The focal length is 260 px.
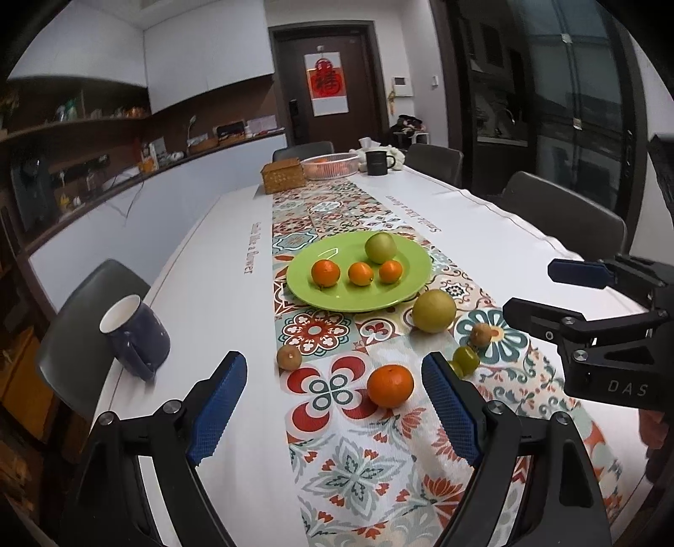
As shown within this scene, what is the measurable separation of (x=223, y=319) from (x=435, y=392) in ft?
1.098

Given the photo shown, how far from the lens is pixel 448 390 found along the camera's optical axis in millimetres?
86

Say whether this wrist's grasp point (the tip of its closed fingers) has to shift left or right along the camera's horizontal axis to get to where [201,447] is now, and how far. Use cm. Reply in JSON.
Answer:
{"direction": "left", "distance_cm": 4.2}

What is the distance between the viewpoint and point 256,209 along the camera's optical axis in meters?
0.786

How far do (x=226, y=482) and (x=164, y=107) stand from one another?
2292 mm

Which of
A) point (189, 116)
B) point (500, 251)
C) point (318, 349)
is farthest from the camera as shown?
point (189, 116)

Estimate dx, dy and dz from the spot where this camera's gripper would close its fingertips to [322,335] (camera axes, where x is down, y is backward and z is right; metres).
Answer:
(0.024, -0.179, -0.014)

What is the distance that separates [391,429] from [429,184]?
80.3cm

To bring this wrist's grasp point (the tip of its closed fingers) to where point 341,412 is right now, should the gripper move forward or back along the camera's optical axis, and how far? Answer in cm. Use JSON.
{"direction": "forward", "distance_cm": 9.3}

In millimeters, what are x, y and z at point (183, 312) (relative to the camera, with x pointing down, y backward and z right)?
(44, -389, -258)

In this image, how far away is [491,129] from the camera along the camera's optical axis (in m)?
2.091

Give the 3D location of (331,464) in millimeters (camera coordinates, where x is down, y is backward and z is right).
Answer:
(150, -181, -2)

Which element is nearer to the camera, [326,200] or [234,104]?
[326,200]

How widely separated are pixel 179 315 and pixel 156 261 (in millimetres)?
1127

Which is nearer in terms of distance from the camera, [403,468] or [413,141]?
[403,468]

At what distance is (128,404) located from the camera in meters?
0.236

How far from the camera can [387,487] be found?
0.514ft

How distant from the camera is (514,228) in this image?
0.474 meters

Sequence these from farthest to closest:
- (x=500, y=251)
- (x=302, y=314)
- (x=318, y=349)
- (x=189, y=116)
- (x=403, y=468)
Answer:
(x=189, y=116) > (x=500, y=251) > (x=302, y=314) > (x=318, y=349) > (x=403, y=468)

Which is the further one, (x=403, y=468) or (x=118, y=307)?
(x=118, y=307)

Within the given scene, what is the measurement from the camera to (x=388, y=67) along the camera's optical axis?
172.3 centimetres

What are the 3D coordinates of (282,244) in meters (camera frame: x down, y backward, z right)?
(-0.089, -0.535, -0.108)

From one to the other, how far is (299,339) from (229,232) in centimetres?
47.8

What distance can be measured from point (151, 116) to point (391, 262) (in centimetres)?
231.1

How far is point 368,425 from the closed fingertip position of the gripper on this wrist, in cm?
12.3

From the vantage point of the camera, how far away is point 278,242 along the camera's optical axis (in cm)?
55.1

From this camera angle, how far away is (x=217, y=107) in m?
1.654
